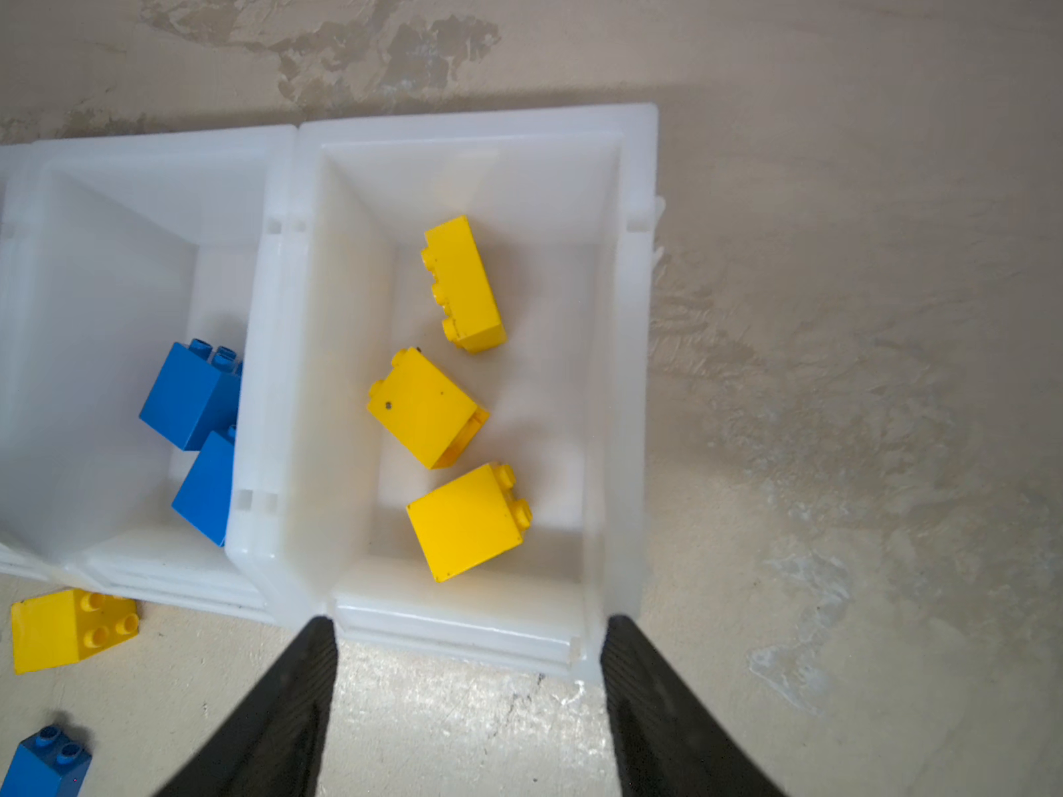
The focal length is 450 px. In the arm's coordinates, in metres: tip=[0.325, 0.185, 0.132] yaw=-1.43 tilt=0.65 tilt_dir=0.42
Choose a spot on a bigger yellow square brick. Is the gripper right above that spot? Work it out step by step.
Bigger yellow square brick: at (470, 521)
Where the gripper would land: (517, 550)
Gap right in the picture ~ -0.015 m
Gap up in the picture ~ 0.015 m
Picture right, in the arm's axes = (cos(yaw), sin(yaw)) = (cos(-1.43), sin(-1.43)) = (0.140, -0.990)
Picture up, in the arm's axes = (-sin(yaw), cos(yaw)) = (0.990, 0.140)
Move = gap right * picture right + gap up * picture up = -0.015 * (0.140, -0.990) + 0.015 * (0.990, 0.140) = (0.013, 0.017) m
Target = tip + move = (0.325, 0.185) + (0.013, 0.017) = (0.338, 0.202) m
Distance to move = sqrt(0.013**2 + 0.017**2) = 0.021 m
Lined up (within 0.02 m)? 0.021 >= 0.02, so no
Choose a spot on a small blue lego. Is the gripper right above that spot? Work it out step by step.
Small blue lego: at (191, 405)
Where the gripper would land: (517, 550)
Gap right in the picture ~ -0.145 m
Gap up in the picture ~ 0.062 m
Picture right, in the arm's axes = (cos(yaw), sin(yaw)) = (cos(-1.43), sin(-1.43)) = (0.140, -0.990)
Picture up, in the arm's axes = (-sin(yaw), cos(yaw)) = (0.990, 0.140)
Move = gap right * picture right + gap up * picture up = -0.145 * (0.140, -0.990) + 0.062 * (0.990, 0.140) = (0.041, 0.152) m
Target = tip + move = (0.325, 0.185) + (0.041, 0.152) = (0.366, 0.337) m
Distance to move = sqrt(0.041**2 + 0.152**2) = 0.157 m
Lined up (within 0.02 m)? 0.157 >= 0.02, so no
